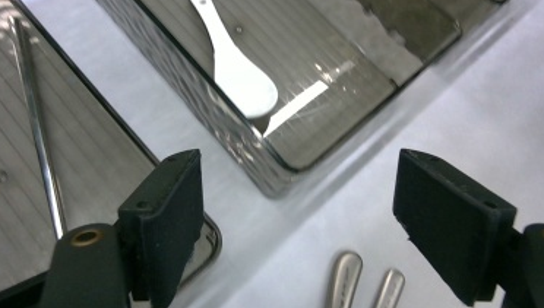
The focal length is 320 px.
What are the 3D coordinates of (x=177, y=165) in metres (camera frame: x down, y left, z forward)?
(0.003, 0.026, 0.088)

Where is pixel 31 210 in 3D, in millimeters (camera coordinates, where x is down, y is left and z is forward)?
(36, 150, 198)

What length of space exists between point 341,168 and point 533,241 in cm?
17.6

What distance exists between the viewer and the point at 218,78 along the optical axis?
9.28 inches

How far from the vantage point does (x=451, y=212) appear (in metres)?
0.075

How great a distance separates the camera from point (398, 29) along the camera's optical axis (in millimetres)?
234

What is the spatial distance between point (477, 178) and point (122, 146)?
271 mm

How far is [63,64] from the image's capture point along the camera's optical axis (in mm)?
231

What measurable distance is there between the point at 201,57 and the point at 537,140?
0.295 m

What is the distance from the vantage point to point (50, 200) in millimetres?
201

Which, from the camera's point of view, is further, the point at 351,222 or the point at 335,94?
the point at 335,94

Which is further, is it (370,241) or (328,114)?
(328,114)

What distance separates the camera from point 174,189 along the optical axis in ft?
0.250

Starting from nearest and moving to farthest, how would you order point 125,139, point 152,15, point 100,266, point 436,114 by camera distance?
point 100,266, point 152,15, point 125,139, point 436,114

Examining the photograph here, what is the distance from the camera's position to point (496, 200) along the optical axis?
68mm

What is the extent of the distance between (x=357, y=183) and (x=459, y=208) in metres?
0.166

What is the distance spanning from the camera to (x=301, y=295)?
0.676 ft

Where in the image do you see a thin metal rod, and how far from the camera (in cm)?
[35, 129], 21.4 cm
